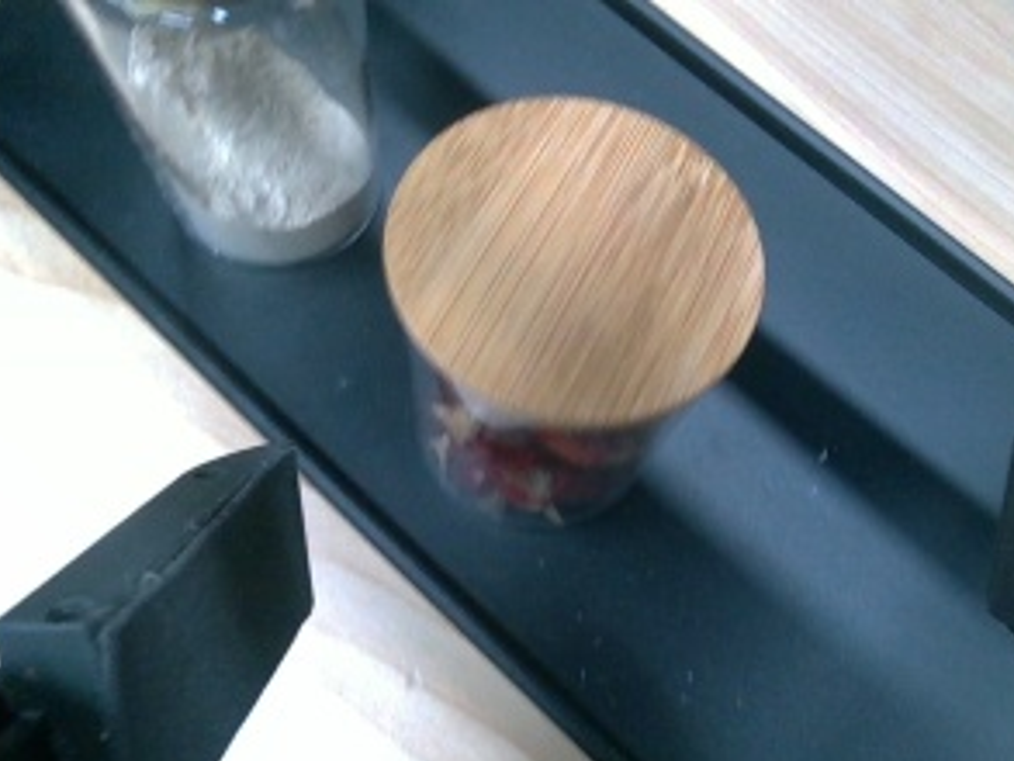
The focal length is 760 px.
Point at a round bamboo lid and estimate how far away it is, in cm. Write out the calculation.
Location: (572, 257)
Edges: (385, 262), (763, 262)
Size in the image = 763 - 385 = 378 px
Real size ~ 6.7 cm
Distance = focal length * real size / size in the image = 760 * 6.7 / 378 = 13.5 cm
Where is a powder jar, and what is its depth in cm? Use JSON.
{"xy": [243, 119], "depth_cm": 16.6}
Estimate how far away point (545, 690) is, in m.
0.184
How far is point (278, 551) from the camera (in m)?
0.084
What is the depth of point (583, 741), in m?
0.184
